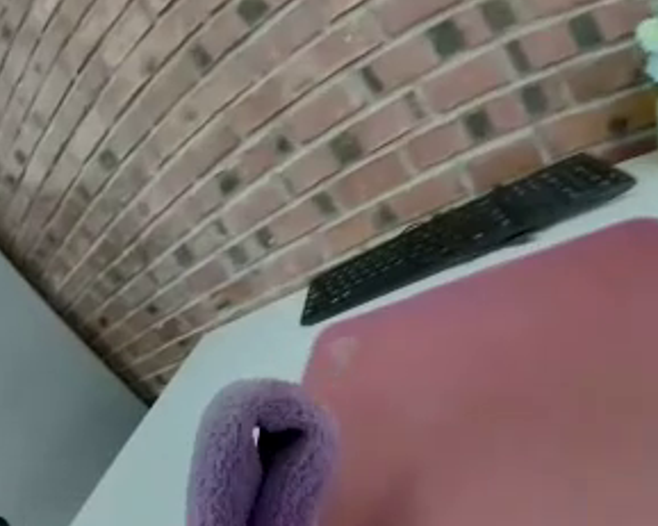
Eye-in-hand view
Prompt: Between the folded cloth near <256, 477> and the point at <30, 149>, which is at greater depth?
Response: the point at <30, 149>

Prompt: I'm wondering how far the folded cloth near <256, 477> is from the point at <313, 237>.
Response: approx. 53.7 cm

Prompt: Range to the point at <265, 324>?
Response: approx. 58.4 cm

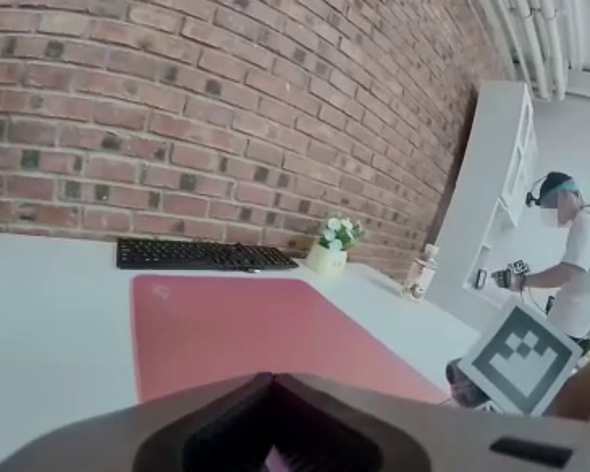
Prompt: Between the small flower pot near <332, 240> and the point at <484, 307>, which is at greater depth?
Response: the point at <484, 307>

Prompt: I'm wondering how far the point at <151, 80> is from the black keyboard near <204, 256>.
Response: approx. 41.6 cm

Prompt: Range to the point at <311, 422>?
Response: approx. 7.2 cm

